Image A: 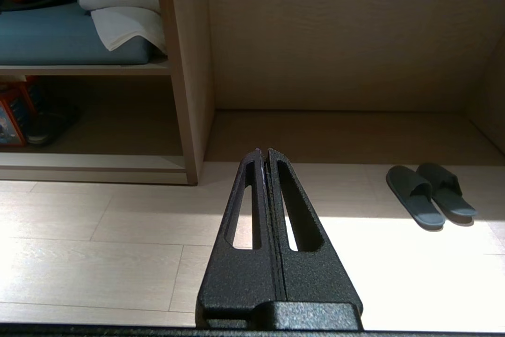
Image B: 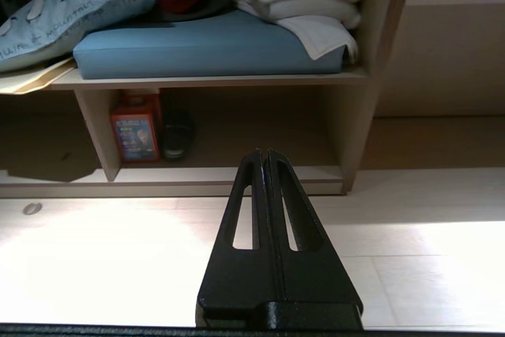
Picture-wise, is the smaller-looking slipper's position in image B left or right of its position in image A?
left

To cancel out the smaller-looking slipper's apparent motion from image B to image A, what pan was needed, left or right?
right

